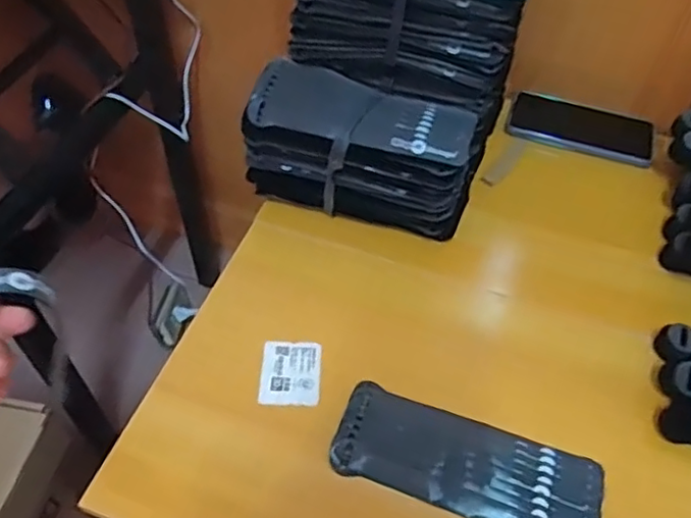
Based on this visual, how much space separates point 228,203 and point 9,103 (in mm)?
367

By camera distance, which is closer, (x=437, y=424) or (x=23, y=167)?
(x=437, y=424)

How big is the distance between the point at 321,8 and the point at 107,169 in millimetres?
683

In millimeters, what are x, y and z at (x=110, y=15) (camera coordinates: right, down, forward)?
(-267, -276, 709)

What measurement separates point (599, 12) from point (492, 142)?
0.174 m

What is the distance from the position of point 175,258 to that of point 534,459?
0.876 m

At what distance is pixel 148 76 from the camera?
0.794 m

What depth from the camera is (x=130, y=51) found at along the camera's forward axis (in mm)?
758

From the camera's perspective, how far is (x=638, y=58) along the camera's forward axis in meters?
0.681

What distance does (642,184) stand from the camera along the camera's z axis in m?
0.681

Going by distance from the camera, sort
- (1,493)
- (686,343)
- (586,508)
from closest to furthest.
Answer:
1. (586,508)
2. (686,343)
3. (1,493)

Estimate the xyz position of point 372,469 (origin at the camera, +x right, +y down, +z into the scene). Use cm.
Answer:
(2.0, 16.0, 47.3)

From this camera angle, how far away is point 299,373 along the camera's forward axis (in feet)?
1.718

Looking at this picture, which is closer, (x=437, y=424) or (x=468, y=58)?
(x=437, y=424)

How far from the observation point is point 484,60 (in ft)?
1.832

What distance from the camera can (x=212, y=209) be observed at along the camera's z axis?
1066 millimetres

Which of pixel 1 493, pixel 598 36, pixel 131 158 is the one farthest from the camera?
pixel 131 158

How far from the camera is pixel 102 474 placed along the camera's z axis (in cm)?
46.7

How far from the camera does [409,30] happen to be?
0.554 m

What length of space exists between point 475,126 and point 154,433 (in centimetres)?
37.5

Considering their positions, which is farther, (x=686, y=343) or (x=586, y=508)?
(x=686, y=343)

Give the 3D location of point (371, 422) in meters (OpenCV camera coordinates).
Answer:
(0.020, 0.128, 0.488)

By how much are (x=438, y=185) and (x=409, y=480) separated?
0.246m
